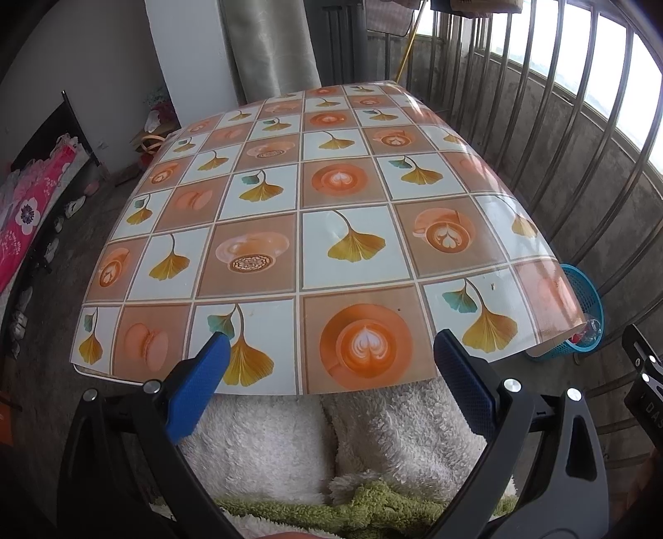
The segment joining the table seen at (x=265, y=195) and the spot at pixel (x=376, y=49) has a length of one hundred fifty-five centimetres.
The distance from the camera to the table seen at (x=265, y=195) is twenty-nine centimetres.
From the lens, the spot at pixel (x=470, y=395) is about seven centimetres away.
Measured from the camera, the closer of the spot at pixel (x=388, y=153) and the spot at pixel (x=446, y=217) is the spot at pixel (x=446, y=217).
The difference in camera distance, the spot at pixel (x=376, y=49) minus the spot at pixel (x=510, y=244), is ninety-three centimetres.
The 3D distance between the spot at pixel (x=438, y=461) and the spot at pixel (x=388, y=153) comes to thirty-seven centimetres.
